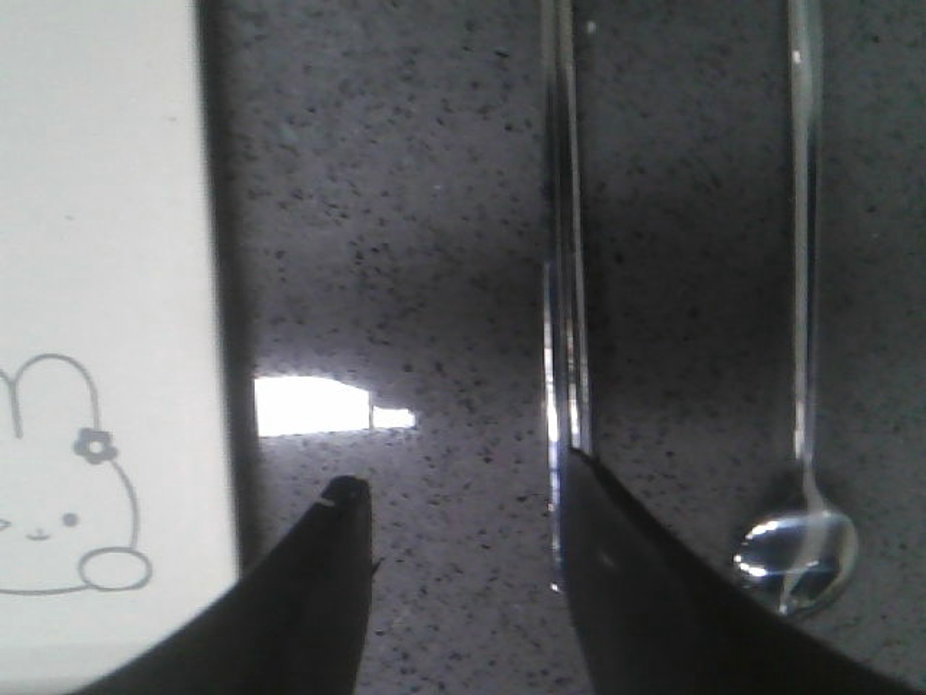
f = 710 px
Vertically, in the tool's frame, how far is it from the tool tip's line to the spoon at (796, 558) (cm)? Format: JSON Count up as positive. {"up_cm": -6.5}
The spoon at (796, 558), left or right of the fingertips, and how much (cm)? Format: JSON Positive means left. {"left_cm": -9.5}
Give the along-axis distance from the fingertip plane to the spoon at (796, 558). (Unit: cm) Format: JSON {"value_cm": 7.6}
